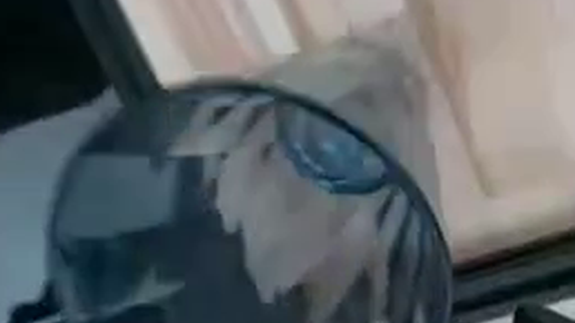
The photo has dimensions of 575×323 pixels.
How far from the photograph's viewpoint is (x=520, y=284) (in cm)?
30.1

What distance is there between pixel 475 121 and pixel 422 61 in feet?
0.105

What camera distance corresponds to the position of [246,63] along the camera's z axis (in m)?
0.311

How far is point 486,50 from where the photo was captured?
28.2 centimetres

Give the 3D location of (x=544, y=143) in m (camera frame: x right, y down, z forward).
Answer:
(0.101, -0.007, 0.285)

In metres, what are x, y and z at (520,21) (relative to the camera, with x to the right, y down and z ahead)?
(0.087, -0.052, 0.276)

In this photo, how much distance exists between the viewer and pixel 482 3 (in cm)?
27.8

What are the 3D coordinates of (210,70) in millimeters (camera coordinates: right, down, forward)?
(-33, -39, 315)

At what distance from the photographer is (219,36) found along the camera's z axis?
1.016 feet

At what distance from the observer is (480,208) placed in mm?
300

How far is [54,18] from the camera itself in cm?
32.9

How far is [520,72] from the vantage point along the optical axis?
0.920 ft

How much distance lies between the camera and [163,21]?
31.4 cm
